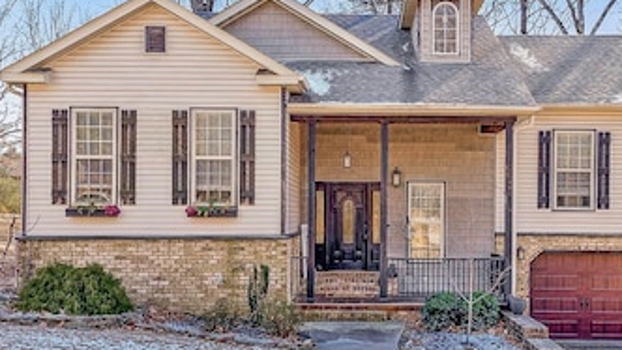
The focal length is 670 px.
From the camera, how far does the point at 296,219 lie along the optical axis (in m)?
15.7

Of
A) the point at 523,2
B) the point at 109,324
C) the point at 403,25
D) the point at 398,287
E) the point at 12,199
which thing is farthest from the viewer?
the point at 12,199

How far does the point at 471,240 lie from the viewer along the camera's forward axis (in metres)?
16.2

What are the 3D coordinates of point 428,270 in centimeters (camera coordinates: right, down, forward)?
(263, 215, 1478)

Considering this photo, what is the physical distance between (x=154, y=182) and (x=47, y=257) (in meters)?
2.44

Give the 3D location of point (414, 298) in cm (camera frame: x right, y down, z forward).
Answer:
(214, 255, 1360)

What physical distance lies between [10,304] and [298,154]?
661cm

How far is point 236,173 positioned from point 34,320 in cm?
426

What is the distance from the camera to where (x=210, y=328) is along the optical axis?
11830 mm

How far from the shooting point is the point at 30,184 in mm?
13901

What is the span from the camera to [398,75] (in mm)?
15047

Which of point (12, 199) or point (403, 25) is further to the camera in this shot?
point (12, 199)

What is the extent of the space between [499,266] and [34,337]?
9166 millimetres

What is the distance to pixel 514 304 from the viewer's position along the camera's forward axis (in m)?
13.1

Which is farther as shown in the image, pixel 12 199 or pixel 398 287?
pixel 12 199

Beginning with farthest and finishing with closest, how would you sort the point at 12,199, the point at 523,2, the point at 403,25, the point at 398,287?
the point at 12,199 > the point at 523,2 > the point at 403,25 > the point at 398,287

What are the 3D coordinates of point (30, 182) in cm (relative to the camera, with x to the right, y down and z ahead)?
(-525, 17, 1391)

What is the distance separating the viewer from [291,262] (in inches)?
546

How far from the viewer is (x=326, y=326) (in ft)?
41.1

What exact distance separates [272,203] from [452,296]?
3.97 meters

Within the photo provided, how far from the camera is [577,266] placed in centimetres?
1512

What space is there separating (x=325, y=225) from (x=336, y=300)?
3611 mm

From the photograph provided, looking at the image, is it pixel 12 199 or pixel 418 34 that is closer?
pixel 418 34
